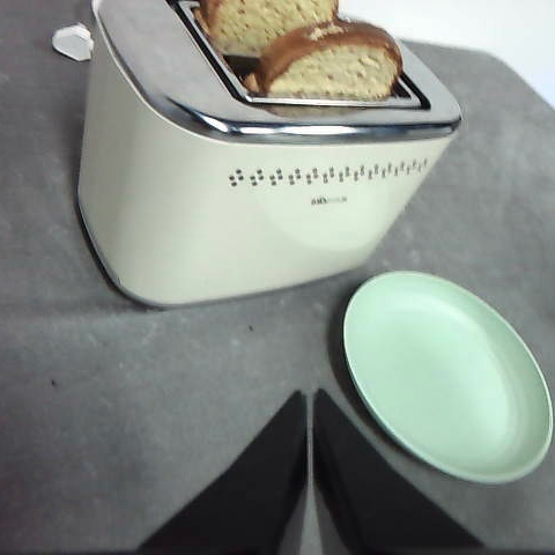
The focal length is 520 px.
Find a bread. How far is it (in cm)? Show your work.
Position in the image: (337, 58)
Edge pixels: (323, 98), (325, 24)
Apparent size = √((325 - 323)² + (98 - 24)²) = 74 px
Physical size ≈ 4.2 cm
Depth = focal length × physical size / apparent size = 520 × 4.2 / 74 = 29.5 cm
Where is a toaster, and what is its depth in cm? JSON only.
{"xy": [221, 191], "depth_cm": 30.8}
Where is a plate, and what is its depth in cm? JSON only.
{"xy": [446, 376], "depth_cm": 47.4}
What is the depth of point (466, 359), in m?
0.498
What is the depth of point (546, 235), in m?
0.719
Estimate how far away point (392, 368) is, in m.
0.452
